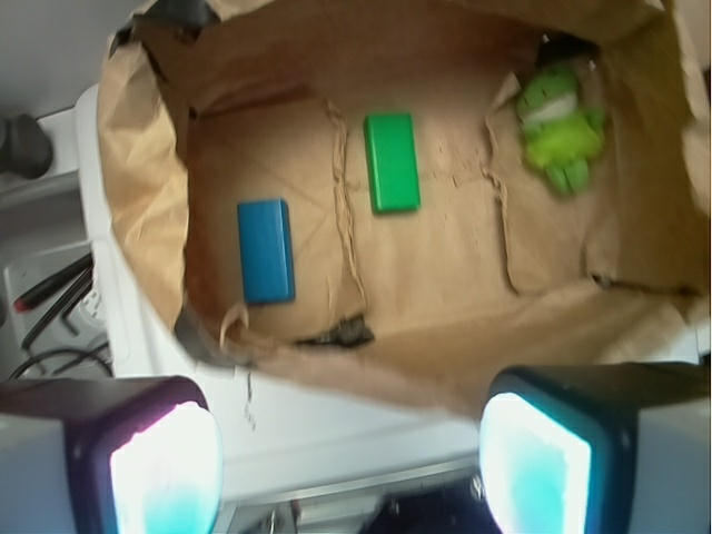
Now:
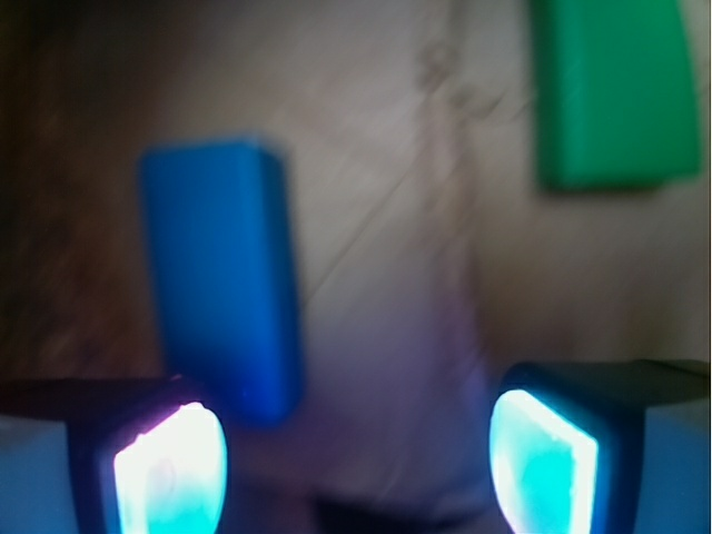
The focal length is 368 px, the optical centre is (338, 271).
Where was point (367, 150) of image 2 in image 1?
[317, 203]
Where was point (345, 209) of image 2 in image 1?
[310, 224]
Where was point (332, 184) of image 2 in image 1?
[304, 215]
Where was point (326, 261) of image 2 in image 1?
[303, 243]
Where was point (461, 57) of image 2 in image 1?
[347, 171]
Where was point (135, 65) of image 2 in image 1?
[220, 169]
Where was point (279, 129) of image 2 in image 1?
[283, 195]
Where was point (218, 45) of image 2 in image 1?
[258, 164]
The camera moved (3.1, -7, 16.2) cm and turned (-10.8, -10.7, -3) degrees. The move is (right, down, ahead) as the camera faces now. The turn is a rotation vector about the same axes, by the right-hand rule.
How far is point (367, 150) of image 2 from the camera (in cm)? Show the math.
Match in image 1: (317, 203)
Lens distortion: small
With the camera's turn undone = (317, 203) rotated by (10.8, 10.7, 3) degrees = (393, 127)
Disparity in x = 393 − 367 = 26 px
Pixels from centre = 393 − 338 = 55 px
Depth = (focal length × move right − pixels from centre × move ahead) ÷ disparity = (368 × 3.1 − 55 × 16.2) ÷ 26 = (1140.8 − 891) ÷ 26 = 249.8 ÷ 26 = 9.6 cm
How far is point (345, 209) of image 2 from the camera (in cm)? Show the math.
Match in image 1: (310, 224)
Lens distortion: small
With the camera's turn undone = (310, 224) rotated by (10.8, 10.7, 3) degrees = (384, 151)
Disparity in y = 151 − 209 = -58 px
Pixels from centre = 151 − 271 = -120 px
Depth = (focal length × move down − pixels from centre × move ahead) ÷ disparity = (368 × (-7) − (-120) × 16.2) ÷ (-58) = (-2576 − (-1944)) ÷ (-58) = -632 ÷ (-58) = 10.9 cm
